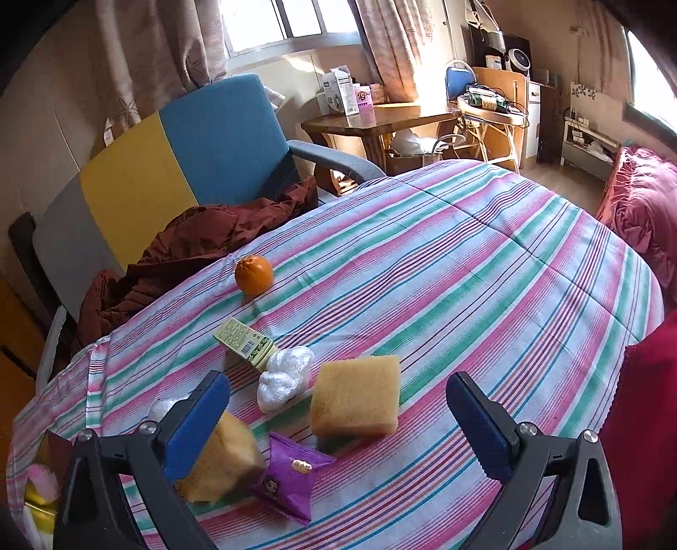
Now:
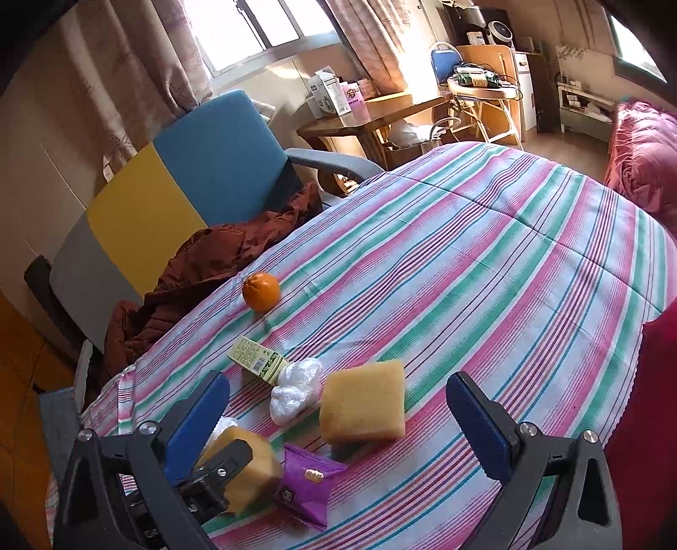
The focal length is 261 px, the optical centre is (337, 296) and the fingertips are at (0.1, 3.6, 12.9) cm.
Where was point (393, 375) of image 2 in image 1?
[389, 370]
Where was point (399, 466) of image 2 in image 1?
[387, 462]
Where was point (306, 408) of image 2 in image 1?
[294, 396]
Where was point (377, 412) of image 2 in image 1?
[371, 406]
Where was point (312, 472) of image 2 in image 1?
[300, 463]
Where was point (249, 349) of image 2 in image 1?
[237, 331]
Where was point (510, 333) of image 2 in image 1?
[499, 344]
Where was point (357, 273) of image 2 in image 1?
[353, 269]
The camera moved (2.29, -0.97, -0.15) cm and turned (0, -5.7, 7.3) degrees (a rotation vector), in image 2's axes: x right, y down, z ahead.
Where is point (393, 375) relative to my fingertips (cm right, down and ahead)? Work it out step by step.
Same point in image 1: (389, 370)
Lens distortion: small
Without the rotation = (389, 370) rotated by (0, 5.7, -7.3) degrees = (426, 363)
Shift in x = 426 - 393 = 33 px
Pixels from centre = 426 - 337 = 89 px
Depth = (focal length * move right - pixels from centre * move ahead) / shift = (261 * 2.29 - 89 * (-0.15)) / 33 = (597.69 - (-13.35)) / 33 = 611.04 / 33 = 18.5 cm
Right of the camera: about 4.2 cm
Down from the camera: about 5.8 cm
Offset = (right, down, depth) - fingertips = (4.2, 5.8, 18.5) - (0.1, 3.6, 12.9) = (4.1, 2.2, 5.6) cm
Would the fingertips close on that exact spot? no
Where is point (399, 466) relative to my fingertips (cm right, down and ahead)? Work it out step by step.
Same point in image 1: (387, 462)
Lens distortion: noticeable, but triangulation still works here
Without the rotation = (387, 462) rotated by (0, 5.7, -7.3) degrees = (436, 457)
Shift in x = 436 - 399 = 37 px
Pixels from centre = 436 - 337 = 99 px
Depth = (focal length * move right - pixels from centre * move ahead) / shift = (261 * 2.29 - 99 * (-0.15)) / 37 = (597.69 - (-14.85)) / 37 = 612.54 / 37 = 16.6 cm
Right of the camera: about 4.8 cm
Down from the camera: about 13.2 cm
Offset = (right, down, depth) - fingertips = (4.8, 13.2, 16.6) - (0.1, 3.6, 12.9) = (4.7, 9.6, 3.7) cm
Would the fingertips close on that exact spot? no
